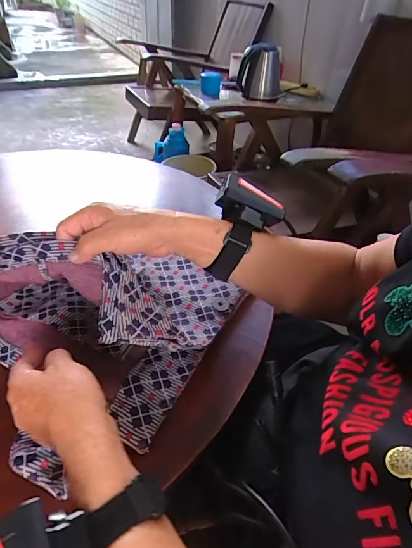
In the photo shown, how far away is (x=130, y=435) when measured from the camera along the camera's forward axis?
12.97 inches

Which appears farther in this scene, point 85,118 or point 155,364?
point 85,118

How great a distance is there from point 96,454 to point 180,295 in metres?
0.240

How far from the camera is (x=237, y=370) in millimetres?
403

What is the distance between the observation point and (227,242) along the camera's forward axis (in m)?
0.361

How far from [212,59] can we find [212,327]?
6.194ft

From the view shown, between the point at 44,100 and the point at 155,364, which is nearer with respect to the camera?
the point at 155,364

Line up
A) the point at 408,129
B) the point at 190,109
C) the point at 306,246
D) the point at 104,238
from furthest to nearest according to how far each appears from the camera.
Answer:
the point at 190,109
the point at 408,129
the point at 306,246
the point at 104,238

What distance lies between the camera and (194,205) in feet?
2.507

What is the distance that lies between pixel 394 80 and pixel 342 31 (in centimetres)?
46.3

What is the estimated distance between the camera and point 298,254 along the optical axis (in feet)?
1.215

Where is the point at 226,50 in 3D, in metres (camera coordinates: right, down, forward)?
(0.098, -1.066, 1.720)

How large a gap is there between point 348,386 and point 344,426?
4.1 centimetres

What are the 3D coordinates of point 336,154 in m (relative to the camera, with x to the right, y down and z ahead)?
(0.302, -0.277, 0.835)

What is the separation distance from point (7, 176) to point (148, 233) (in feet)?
1.854

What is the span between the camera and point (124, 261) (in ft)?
1.184

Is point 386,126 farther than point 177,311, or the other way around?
point 386,126

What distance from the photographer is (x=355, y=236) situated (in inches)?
35.42

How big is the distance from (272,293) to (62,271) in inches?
8.49

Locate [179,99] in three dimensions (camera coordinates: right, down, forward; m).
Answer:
(-0.117, -0.761, 1.575)

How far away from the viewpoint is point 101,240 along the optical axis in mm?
340

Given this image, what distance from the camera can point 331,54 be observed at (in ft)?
4.606

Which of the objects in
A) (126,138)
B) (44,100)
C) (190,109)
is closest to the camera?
(190,109)
